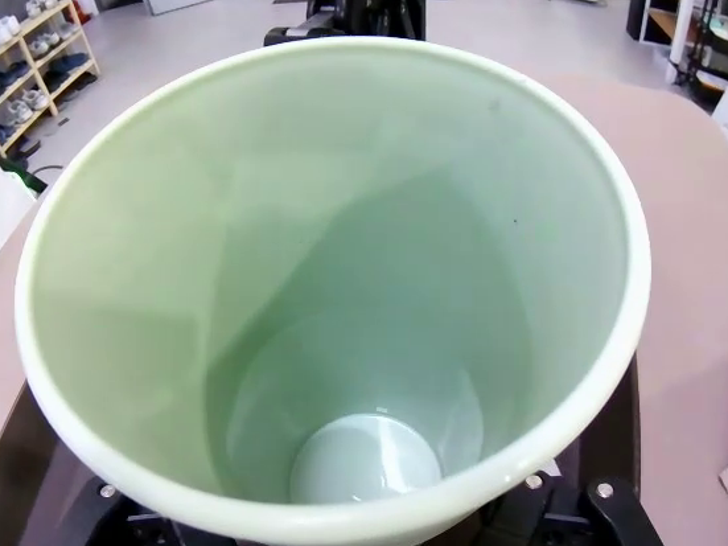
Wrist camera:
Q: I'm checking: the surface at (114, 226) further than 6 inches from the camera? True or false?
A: false
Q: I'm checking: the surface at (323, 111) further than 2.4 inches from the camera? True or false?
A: true
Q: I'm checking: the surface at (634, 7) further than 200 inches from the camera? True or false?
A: false
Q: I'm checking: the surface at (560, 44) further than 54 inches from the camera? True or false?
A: true
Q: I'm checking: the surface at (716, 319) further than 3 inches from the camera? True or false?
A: true
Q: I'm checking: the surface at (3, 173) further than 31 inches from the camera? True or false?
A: false
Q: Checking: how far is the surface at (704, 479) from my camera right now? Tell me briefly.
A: About 6.5 inches from the camera.
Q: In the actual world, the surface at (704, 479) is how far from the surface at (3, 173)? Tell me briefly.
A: Around 26.9 inches, point to point.
